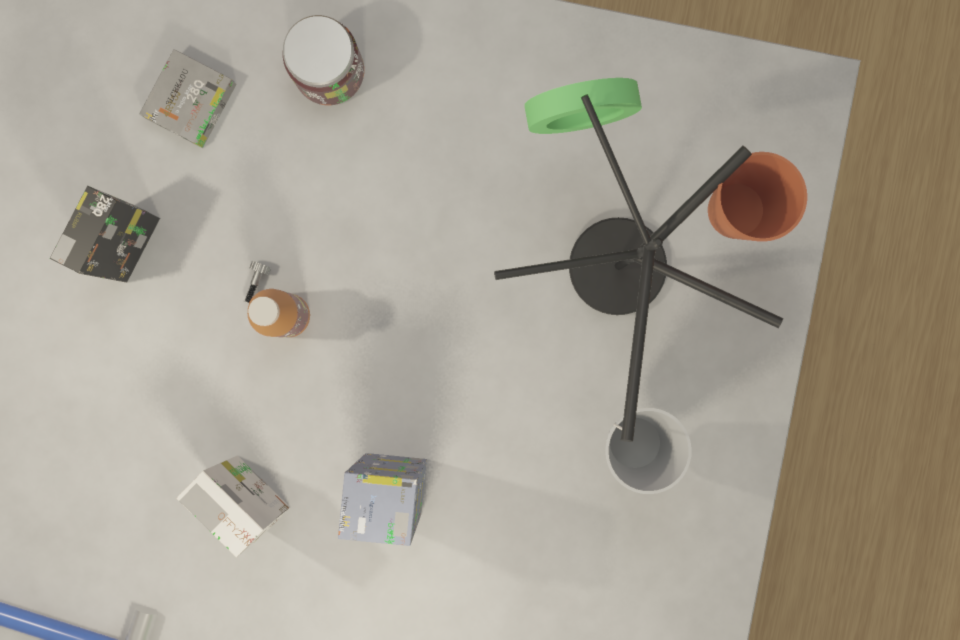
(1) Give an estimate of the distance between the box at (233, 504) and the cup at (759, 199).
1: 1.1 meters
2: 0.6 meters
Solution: 2
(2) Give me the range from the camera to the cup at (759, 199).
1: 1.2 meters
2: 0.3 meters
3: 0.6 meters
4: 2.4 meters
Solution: 1
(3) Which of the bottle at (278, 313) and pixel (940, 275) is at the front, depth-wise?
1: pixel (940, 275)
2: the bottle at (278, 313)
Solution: 2
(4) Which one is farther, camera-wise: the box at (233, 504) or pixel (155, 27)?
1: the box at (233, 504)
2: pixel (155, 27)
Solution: 2
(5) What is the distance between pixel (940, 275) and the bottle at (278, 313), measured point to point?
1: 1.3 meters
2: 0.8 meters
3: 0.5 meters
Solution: 1
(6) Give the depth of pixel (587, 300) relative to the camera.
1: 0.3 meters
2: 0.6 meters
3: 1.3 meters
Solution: 3
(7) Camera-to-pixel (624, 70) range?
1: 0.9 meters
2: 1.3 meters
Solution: 2
